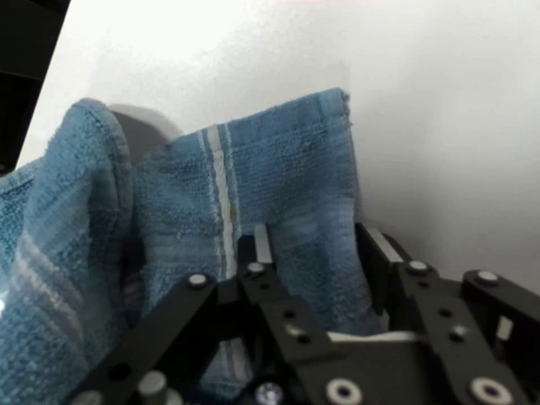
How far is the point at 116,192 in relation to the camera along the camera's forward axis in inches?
5.65

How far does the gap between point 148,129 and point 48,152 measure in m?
0.051

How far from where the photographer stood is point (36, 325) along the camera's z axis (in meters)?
0.111

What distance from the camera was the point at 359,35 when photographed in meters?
0.164

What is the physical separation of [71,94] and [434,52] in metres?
0.166

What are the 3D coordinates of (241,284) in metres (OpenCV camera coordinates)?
(-0.009, 0.025, 0.119)

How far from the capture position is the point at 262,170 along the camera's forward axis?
0.555ft

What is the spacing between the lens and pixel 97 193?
135mm

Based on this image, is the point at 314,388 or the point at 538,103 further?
the point at 538,103

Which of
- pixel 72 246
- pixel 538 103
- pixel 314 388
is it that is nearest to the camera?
pixel 314 388

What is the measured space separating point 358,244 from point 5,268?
16.6cm

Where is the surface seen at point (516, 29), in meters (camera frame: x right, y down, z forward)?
(0.094, -0.067, 0.157)

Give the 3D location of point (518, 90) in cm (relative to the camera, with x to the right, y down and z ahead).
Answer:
(9.7, -4.4, 16.1)

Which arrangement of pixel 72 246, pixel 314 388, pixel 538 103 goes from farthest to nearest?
pixel 538 103 → pixel 72 246 → pixel 314 388

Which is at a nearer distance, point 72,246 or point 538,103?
point 72,246

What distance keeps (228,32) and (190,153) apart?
0.184 feet

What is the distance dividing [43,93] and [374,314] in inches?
7.29

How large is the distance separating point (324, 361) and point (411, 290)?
0.148 feet

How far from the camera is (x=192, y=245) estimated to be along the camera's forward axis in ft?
0.568

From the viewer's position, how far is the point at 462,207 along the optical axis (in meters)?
0.171

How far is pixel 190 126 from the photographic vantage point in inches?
7.03

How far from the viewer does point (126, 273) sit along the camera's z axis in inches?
6.84

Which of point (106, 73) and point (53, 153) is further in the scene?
point (106, 73)
